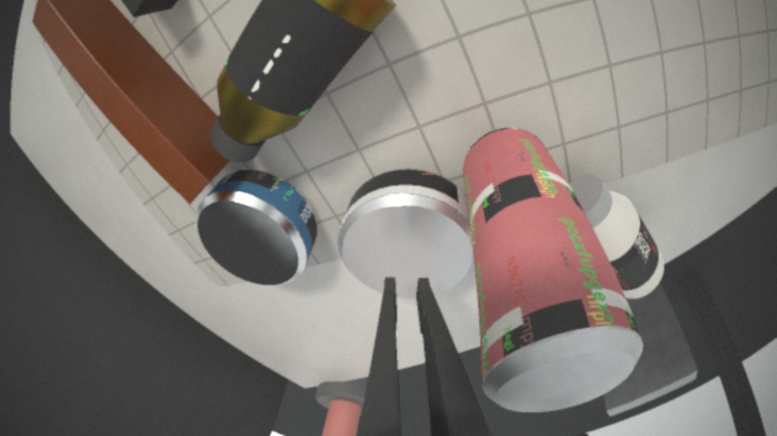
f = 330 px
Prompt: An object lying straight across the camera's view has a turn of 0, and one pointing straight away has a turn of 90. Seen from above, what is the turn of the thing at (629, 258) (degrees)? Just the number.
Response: 37

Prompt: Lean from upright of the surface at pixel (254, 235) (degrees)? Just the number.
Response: 90

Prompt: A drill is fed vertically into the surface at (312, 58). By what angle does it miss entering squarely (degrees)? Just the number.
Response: 34

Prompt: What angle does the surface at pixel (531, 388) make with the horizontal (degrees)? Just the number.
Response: 0

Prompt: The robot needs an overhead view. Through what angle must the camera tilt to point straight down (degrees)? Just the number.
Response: 39

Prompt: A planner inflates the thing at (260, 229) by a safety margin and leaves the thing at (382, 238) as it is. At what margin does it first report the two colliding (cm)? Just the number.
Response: 2.2

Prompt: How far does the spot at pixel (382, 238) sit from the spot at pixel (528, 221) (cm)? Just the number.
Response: 9.4

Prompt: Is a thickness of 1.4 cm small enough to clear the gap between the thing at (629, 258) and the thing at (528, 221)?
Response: no

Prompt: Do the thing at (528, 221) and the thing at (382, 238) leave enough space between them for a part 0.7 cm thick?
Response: no

